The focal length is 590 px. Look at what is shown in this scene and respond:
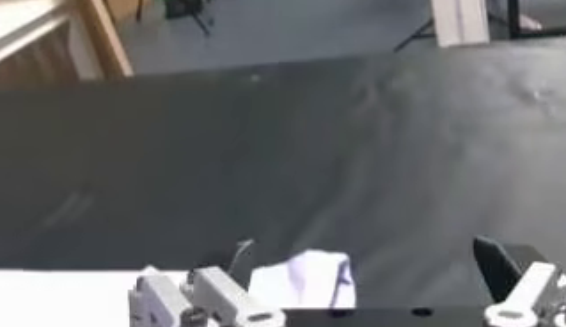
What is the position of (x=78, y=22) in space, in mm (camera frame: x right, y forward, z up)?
(-474, 1392, 331)

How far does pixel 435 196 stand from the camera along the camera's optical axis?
0.386 meters

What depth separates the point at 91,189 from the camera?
1.664ft

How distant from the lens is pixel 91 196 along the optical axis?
496 millimetres

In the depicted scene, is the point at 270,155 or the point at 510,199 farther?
the point at 270,155

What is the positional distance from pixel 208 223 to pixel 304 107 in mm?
160

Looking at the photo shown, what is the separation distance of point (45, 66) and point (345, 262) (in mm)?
1589

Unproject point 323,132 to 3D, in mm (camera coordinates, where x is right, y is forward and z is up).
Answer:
(35, 491, 26)

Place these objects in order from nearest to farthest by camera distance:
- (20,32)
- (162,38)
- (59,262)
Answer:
(59,262), (20,32), (162,38)

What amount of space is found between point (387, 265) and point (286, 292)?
0.065 metres

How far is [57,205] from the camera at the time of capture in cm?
49.8

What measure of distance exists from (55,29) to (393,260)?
1262mm

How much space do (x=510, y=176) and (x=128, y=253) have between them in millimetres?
266

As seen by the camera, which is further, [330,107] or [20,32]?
[20,32]

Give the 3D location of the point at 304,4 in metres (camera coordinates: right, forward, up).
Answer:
(0.135, 3.581, 0.987)

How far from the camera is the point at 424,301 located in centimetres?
31.8

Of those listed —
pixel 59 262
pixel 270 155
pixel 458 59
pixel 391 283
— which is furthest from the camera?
pixel 458 59

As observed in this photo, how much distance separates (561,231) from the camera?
1.086 ft

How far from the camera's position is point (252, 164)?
18.80 inches

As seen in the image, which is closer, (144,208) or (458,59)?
(144,208)

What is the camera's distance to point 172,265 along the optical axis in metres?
0.397

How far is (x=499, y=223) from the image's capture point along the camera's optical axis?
1.148ft

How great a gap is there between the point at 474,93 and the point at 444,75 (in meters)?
0.048
